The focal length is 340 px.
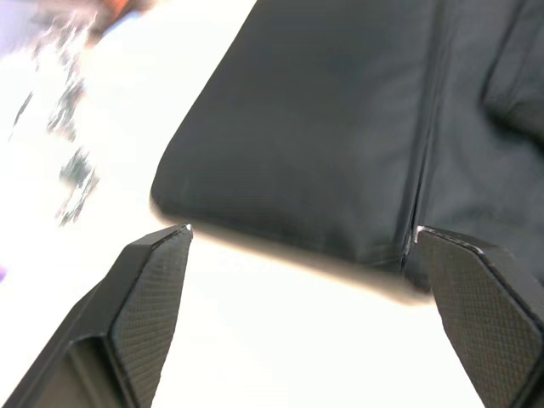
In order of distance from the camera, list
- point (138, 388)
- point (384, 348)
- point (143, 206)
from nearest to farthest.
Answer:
point (138, 388)
point (384, 348)
point (143, 206)

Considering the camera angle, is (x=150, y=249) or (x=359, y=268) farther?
(x=359, y=268)

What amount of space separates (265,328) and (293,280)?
0.118 feet

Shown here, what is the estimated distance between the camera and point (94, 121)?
0.39 m

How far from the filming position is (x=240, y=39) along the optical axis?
38.5 centimetres

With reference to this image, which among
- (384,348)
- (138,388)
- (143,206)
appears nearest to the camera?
(138,388)

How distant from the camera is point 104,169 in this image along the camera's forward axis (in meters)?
0.34

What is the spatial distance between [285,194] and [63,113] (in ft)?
1.07

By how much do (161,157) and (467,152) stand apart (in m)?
0.26

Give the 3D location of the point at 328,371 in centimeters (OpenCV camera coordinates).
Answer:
(3.2, 9.7, 19.0)

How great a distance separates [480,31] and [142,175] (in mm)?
330

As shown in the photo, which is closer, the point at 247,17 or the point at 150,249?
the point at 150,249

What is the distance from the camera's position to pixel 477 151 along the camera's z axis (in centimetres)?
23.3

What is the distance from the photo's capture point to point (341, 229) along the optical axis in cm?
23.2

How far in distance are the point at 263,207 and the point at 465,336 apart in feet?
0.63

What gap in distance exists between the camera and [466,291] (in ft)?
0.25

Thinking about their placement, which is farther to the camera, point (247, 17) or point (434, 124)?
point (247, 17)

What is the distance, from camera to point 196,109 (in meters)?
0.35

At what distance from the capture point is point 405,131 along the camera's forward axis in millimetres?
257

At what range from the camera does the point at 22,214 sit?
0.34 m

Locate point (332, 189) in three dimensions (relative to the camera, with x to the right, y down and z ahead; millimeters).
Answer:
(45, -9, 249)

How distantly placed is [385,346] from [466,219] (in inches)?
3.75

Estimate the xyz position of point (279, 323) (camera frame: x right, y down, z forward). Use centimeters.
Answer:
(0.5, 7.8, 21.4)
